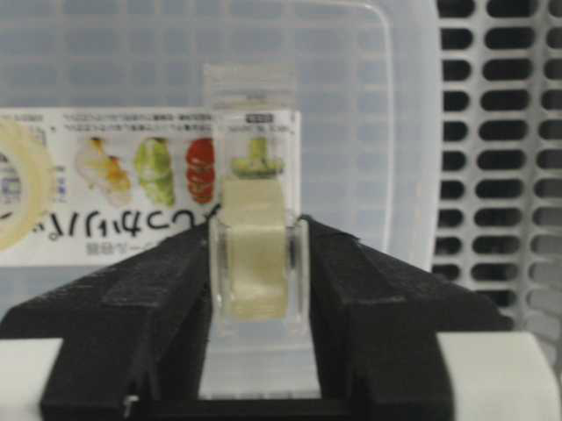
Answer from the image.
camera-to-spot at pixel (78, 72) distance = 17.8 centimeters.
the spot at pixel (154, 140) z-depth = 18.3 centimeters.
distance from camera to the spot at pixel (505, 231) = 28.0 centimeters.
distance from camera to the spot at pixel (529, 74) = 26.8 centimeters.
camera depth of the spot at pixel (91, 119) = 18.1 centimeters.
